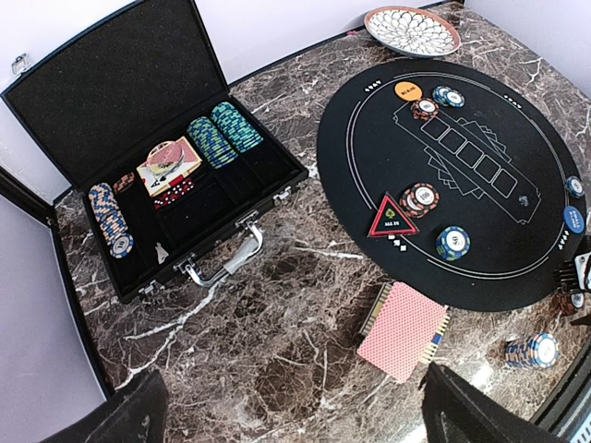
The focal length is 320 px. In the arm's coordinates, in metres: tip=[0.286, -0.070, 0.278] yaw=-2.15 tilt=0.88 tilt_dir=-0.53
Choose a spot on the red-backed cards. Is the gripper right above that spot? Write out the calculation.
Red-backed cards: at (404, 329)
Going straight down, the gripper lands at: (310, 375)
Offset right in the picture ~ 0.103 m
Offset up in the picture ~ 0.042 m
Picture right, in the arm's axes = (cos(yaw), sin(yaw)) = (cos(-2.15), sin(-2.15)) = (-0.547, -0.837)
Picture up, in the arm's axes = (-sin(yaw), cos(yaw)) = (0.837, -0.547)
Move = offset right * picture right + offset up * picture up = 0.103 * (-0.547, -0.837) + 0.042 * (0.837, -0.547) = (-0.021, -0.109) m
New position = tip + move = (0.286, -0.070) + (-0.021, -0.109) = (0.265, -0.179) m
Distance to move = sqrt((-0.021)**2 + (-0.109)**2) = 0.111 m
Lined up (within 0.02 m)? 0.111 >= 0.02, so no
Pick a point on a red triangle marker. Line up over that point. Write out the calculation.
Red triangle marker: at (395, 216)
Going straight down, the gripper lands at: (310, 375)
Offset right in the picture ~ 0.119 m
Offset up in the picture ~ 0.190 m
Picture right, in the arm's axes = (cos(yaw), sin(yaw)) = (cos(-2.15), sin(-2.15)) = (-0.547, -0.837)
Picture up, in the arm's axes = (-sin(yaw), cos(yaw)) = (0.837, -0.547)
Move = offset right * picture right + offset up * picture up = 0.119 * (-0.547, -0.837) + 0.190 * (0.837, -0.547) = (0.094, -0.204) m
New position = tip + move = (0.286, -0.070) + (0.094, -0.204) = (0.380, -0.274) m
Distance to move = sqrt(0.094**2 + (-0.204)**2) = 0.225 m
Lined up already (within 0.02 m)? 0.225 >= 0.02, so no
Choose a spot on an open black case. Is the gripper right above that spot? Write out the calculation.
Open black case: at (157, 175)
Going straight down, the gripper lands at: (310, 375)
Offset right in the picture ~ -0.209 m
Offset up in the picture ~ 0.265 m
Picture right, in the arm's axes = (cos(yaw), sin(yaw)) = (cos(-2.15), sin(-2.15)) = (-0.547, -0.837)
Picture up, in the arm's axes = (-sin(yaw), cos(yaw)) = (0.837, -0.547)
Move = offset right * picture right + offset up * picture up = -0.209 * (-0.547, -0.837) + 0.265 * (0.837, -0.547) = (0.336, 0.030) m
New position = tip + move = (0.286, -0.070) + (0.336, 0.030) = (0.622, -0.040) m
Distance to move = sqrt(0.336**2 + 0.030**2) = 0.337 m
Lined up (within 0.02 m)? 0.337 >= 0.02, so no
